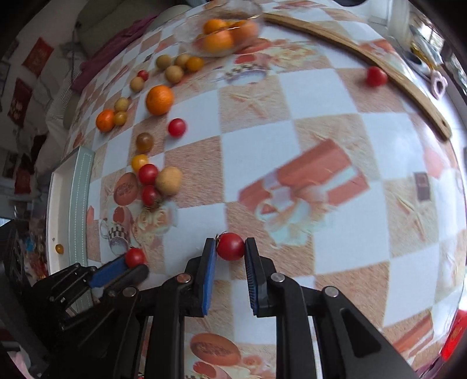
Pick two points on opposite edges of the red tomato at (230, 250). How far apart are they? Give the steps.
Physical size ≈ 2.0 cm
Endpoints: (230, 232), (230, 260)
Size in the image = 260 − 232 = 28 px
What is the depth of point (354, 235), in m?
0.106
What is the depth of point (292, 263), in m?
0.120
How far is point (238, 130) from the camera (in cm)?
15.2
